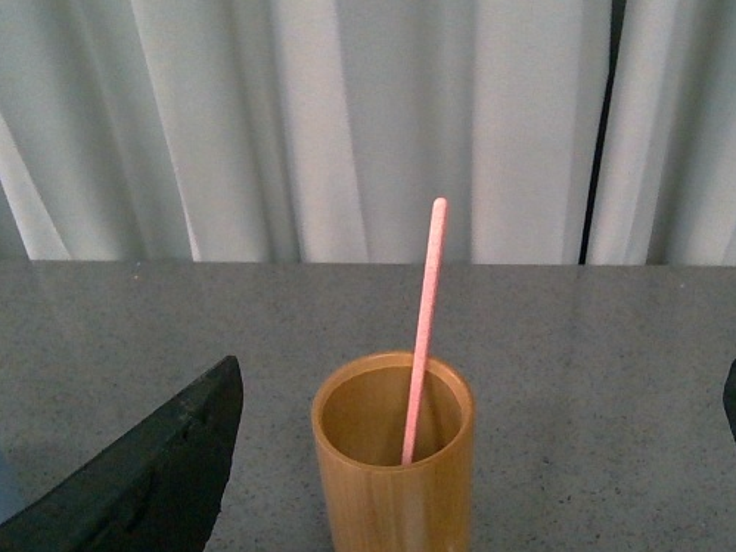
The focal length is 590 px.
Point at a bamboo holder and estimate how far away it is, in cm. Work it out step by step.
Pixel: (396, 517)
Opposite edges: (320, 470), (471, 470)
Size in the image = 471 − 320 = 151 px
Physical size ≈ 7.5 cm
Distance from the camera = focal length × physical size ÷ size in the image = 590 × 7.5 ÷ 151 = 29.3 cm
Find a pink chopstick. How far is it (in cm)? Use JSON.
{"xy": [424, 325], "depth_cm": 30.9}
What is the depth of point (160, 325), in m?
0.580
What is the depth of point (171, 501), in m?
0.078
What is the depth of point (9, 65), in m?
0.549
